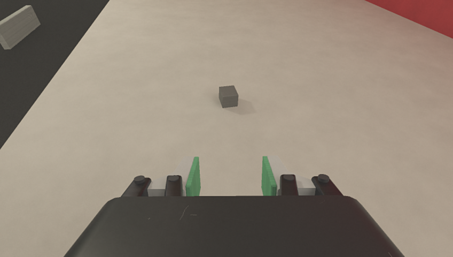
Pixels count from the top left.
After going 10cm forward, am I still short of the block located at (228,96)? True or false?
true

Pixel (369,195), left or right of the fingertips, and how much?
right by 16cm

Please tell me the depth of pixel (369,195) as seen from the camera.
roughly 26cm

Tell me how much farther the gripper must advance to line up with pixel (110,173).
roughly 12cm

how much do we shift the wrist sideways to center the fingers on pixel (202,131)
left by 4cm

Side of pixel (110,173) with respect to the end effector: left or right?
left

